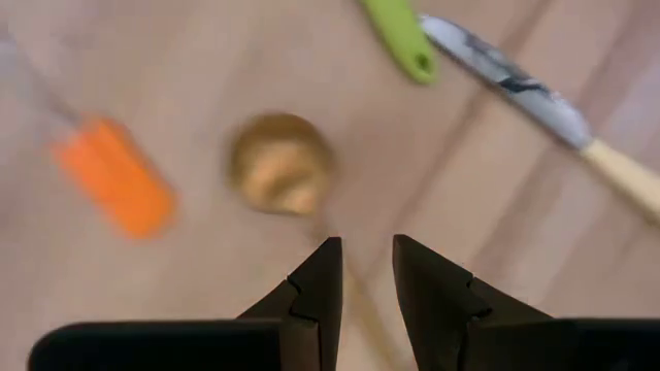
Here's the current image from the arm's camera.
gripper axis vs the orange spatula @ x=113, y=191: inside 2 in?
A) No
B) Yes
A
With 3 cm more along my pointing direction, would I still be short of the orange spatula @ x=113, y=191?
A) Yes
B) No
A
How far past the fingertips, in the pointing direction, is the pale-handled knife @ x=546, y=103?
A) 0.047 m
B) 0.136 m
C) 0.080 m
C
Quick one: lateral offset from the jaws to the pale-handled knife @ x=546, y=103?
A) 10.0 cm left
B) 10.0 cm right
B
